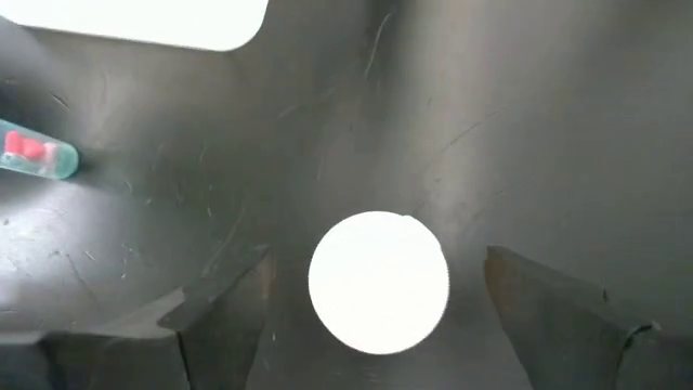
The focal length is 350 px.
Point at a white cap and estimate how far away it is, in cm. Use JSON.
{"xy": [378, 284], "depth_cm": 11.4}
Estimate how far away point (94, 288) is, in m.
0.190
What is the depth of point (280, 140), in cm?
19.4
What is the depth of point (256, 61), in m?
0.203
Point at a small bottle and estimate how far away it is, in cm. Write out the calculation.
Location: (38, 157)
Edge pixels: (31, 175), (41, 134)
Span in the image = sqrt((41 - 31)^2 + (175 - 134)^2) = 42 px
Physical span ≈ 2.3 cm
Distance from the camera = focal length * physical span / span in the image = 350 * 2.3 / 42 = 19.2 cm
